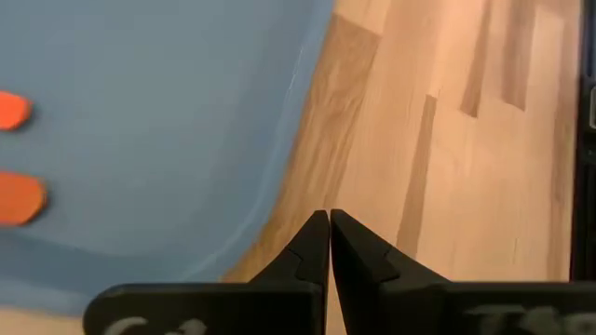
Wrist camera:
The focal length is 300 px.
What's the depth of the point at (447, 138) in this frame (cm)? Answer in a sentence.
Along the camera's viewing axis, the point at (447, 138) is 19.1 cm out.
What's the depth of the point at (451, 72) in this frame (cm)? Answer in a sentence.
The estimated depth of the point at (451, 72) from the camera is 20.2 cm.
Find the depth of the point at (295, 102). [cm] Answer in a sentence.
Seen from the camera, the point at (295, 102) lies at a depth of 16.4 cm.
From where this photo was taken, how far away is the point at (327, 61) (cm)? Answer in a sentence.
In camera coordinates, the point at (327, 61) has a depth of 17.7 cm.
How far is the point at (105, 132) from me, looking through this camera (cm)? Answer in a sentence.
The camera depth at the point at (105, 132) is 13.8 cm.
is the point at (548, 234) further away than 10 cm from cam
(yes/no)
yes
